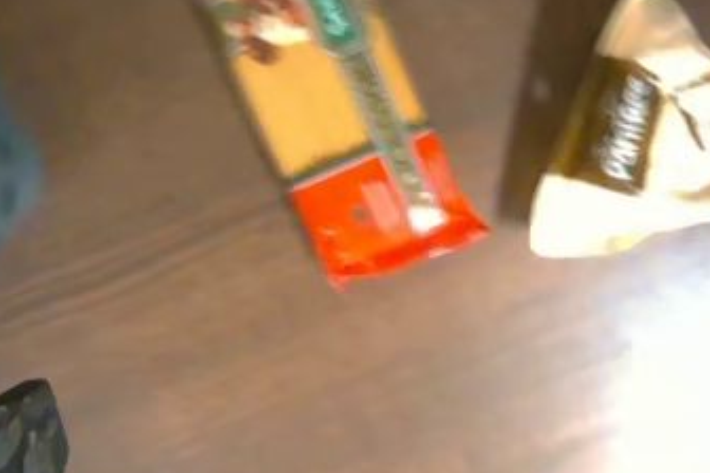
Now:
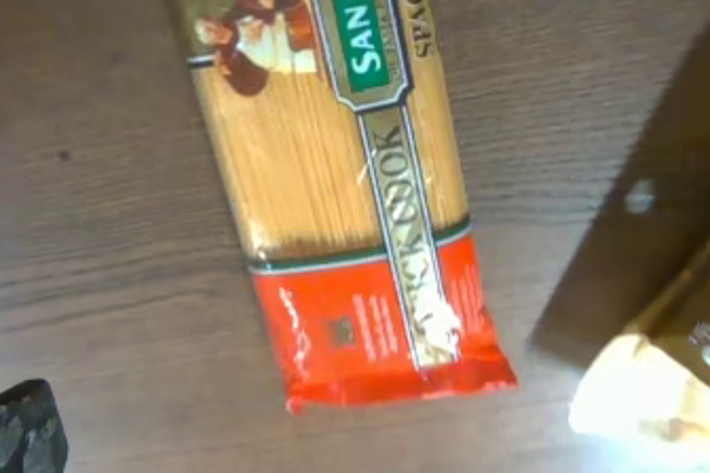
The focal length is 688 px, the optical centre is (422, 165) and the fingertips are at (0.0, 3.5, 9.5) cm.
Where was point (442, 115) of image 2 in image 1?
[395, 51]
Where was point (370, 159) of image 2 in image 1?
[356, 89]
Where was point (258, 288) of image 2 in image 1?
[296, 200]
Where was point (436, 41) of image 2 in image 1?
[380, 8]
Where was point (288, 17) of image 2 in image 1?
[287, 10]
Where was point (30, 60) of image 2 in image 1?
[116, 89]
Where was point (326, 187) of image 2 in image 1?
[330, 115]
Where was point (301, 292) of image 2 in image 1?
[325, 192]
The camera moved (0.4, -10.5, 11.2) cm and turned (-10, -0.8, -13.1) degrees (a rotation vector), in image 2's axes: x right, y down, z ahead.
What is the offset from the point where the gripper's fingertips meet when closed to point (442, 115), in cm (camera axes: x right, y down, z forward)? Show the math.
Match in image 1: (395, 51)
Lens distortion: small
With the camera's turn undone = (395, 51) rotated by (10, 0.8, 13.1) degrees = (445, -79)
Parallax in y = -79 - 115 = -194 px
Pixels from centre = -79 - 165 = -244 px
Depth = (focal length * move down - pixels from centre * move ahead) / parallax = (688 * (-10.5) - (-244) * 11.2) / (-194) = (-7224 - (-2732.8)) / (-194) = -4491.2 / (-194) = 23.2 cm
Right of the camera = (x - centre x) * depth / focal length = (442 - 422) * 23.2 / 688 = 0.7 cm
Down from the camera = (y - centre y) * depth / focal length = (115 - 165) * 23.2 / 688 = -1.7 cm
From the fingertips = (right, down, depth) - fingertips = (0.7, -1.7, 23.2) - (0.0, 3.5, 9.5) = (0.7, -5.2, 13.7) cm
Is that point where the fingertips would close? no
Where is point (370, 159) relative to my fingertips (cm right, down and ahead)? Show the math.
Match in image 1: (356, 89)
Lens distortion: small
With the camera's turn undone = (356, 89) rotated by (10, 0.8, 13.1) degrees = (397, -48)
Parallax in y = -48 - 159 = -207 px
Pixels from centre = -48 - 165 = -213 px
Depth = (focal length * move down - pixels from centre * move ahead) / parallax = (688 * (-10.5) - (-213) * 11.2) / (-207) = (-7224 - (-2385.6)) / (-207) = -4838.4 / (-207) = 23.4 cm
Right of the camera = (x - centre x) * depth / focal length = (370 - 422) * 23.4 / 688 = -1.8 cm
Down from the camera = (y - centre y) * depth / focal length = (159 - 165) * 23.4 / 688 = -0.2 cm
From the fingertips = (right, down, depth) - fingertips = (-1.8, -0.2, 23.4) - (0.0, 3.5, 9.5) = (-1.8, -3.7, 13.9) cm
Is that point where the fingertips would close? no
